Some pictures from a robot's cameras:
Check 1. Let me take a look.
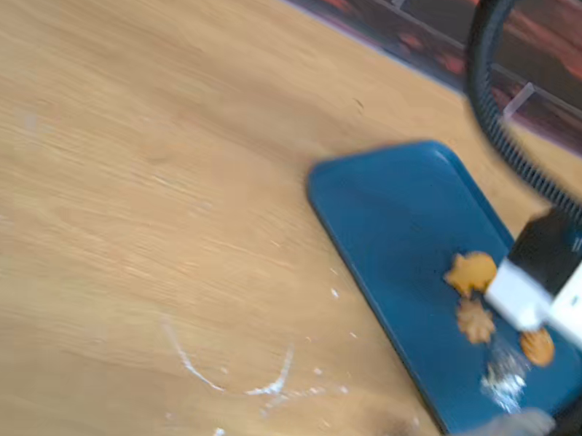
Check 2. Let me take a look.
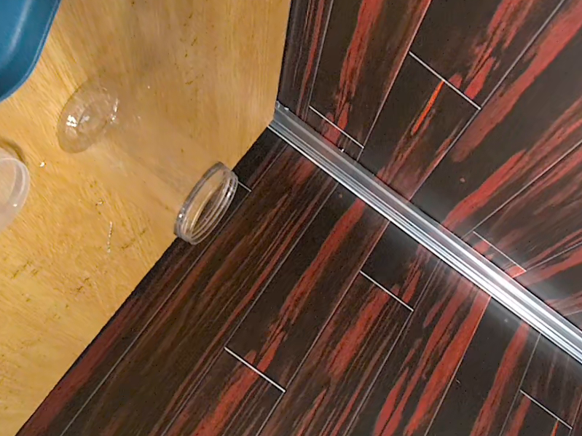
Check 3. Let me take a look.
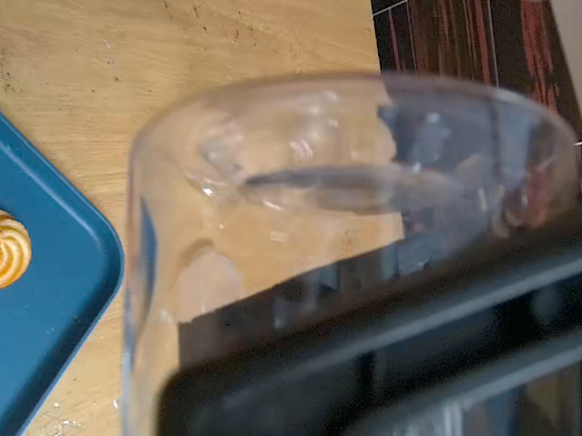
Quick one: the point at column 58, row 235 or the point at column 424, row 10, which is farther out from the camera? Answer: The point at column 424, row 10.
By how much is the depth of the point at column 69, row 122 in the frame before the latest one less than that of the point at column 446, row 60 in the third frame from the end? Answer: 0.29 metres.
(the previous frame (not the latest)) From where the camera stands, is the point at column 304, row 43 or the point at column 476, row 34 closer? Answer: The point at column 476, row 34.
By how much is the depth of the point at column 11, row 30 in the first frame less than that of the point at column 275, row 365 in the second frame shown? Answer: 0.30 metres.
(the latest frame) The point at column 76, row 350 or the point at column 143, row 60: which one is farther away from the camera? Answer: The point at column 143, row 60.
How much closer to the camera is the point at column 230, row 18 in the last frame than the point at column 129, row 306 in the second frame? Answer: 0.26 metres.
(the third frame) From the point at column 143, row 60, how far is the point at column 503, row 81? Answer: About 0.45 metres.
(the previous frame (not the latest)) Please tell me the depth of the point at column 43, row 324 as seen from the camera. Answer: About 0.53 metres.
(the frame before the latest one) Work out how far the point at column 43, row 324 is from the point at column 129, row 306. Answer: About 0.21 metres.
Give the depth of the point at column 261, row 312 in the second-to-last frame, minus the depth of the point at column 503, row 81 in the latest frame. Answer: 0.14 metres.
